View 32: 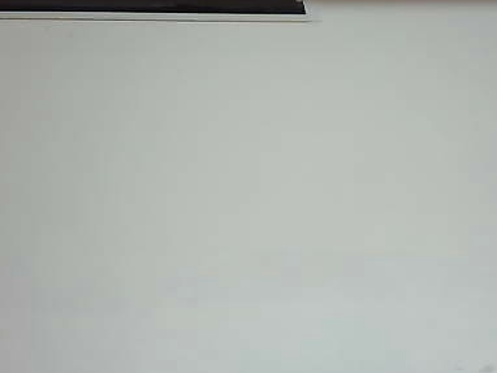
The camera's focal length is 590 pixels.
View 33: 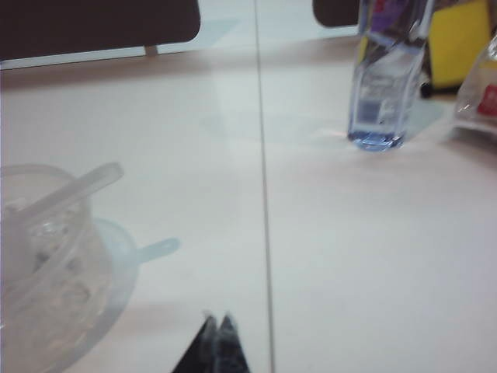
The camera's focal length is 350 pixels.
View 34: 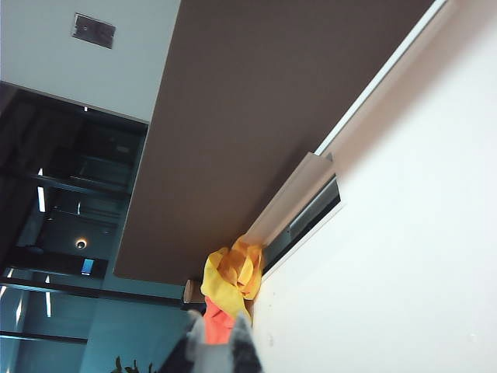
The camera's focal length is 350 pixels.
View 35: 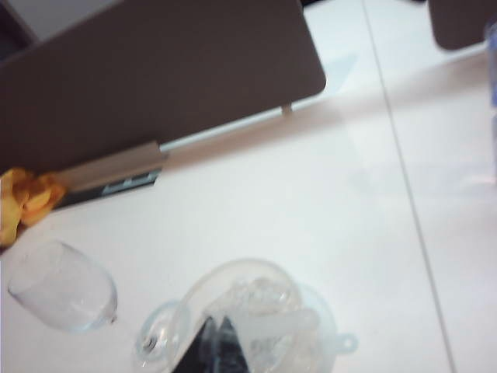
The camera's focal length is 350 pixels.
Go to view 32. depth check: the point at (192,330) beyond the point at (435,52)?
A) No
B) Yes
A
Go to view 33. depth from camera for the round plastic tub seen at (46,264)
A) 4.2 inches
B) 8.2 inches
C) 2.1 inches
B
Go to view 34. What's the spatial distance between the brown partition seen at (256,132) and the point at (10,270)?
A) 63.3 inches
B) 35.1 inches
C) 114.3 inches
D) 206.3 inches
D
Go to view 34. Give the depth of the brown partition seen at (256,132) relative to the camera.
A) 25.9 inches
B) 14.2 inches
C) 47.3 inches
A
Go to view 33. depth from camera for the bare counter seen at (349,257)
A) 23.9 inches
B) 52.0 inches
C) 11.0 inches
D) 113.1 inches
C
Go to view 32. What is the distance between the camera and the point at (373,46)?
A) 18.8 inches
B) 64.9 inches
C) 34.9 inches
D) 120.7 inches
A
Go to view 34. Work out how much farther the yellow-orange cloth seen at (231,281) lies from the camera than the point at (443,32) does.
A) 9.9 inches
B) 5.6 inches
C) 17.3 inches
C
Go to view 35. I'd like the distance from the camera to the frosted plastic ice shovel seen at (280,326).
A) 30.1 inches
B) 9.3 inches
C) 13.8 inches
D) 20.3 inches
C
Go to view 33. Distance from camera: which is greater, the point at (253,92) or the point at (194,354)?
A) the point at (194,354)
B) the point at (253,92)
B
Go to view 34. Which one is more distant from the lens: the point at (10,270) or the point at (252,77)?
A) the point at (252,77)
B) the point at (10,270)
B
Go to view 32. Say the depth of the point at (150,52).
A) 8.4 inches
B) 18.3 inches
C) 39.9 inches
B
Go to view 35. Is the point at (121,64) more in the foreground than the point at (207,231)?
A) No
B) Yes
A
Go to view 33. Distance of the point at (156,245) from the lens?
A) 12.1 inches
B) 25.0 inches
A
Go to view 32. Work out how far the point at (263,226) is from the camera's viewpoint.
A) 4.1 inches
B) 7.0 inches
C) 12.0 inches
C
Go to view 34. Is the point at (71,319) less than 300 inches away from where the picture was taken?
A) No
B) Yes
B
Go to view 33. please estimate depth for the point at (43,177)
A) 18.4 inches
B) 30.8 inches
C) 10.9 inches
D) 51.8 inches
C
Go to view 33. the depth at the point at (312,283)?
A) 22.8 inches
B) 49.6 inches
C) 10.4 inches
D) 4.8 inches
C
